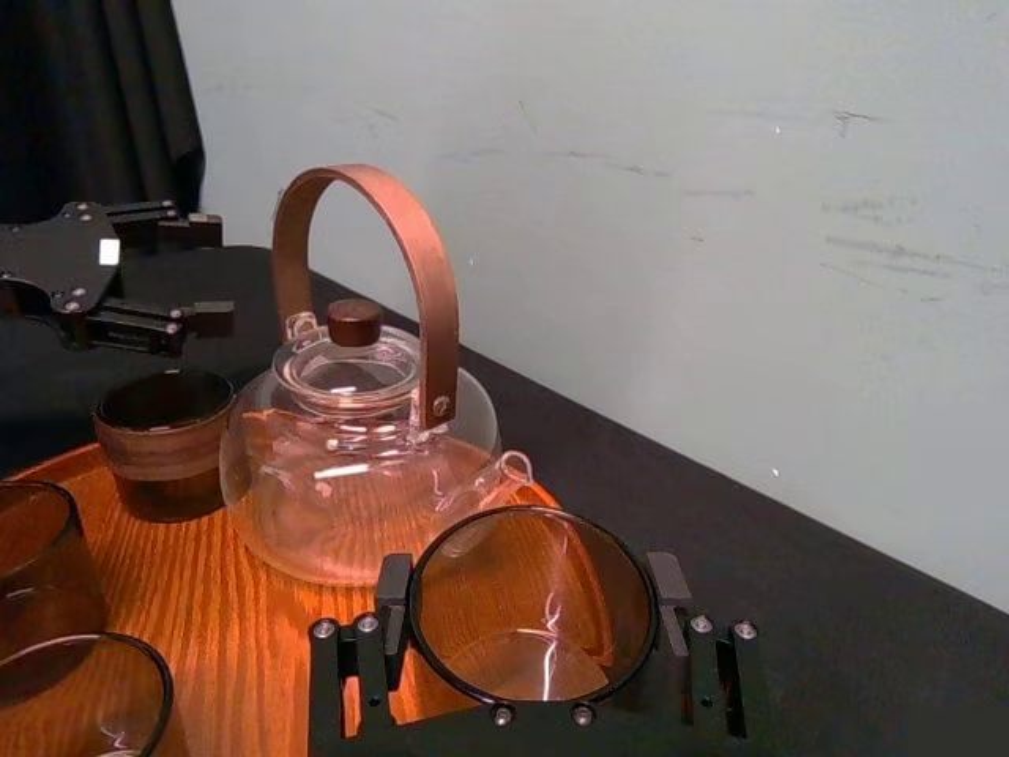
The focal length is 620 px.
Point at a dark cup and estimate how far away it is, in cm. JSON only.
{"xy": [180, 488], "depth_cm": 31.9}
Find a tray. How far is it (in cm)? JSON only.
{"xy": [186, 590], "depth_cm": 28.8}
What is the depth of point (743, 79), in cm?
34.0
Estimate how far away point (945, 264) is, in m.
0.296
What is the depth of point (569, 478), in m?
0.391
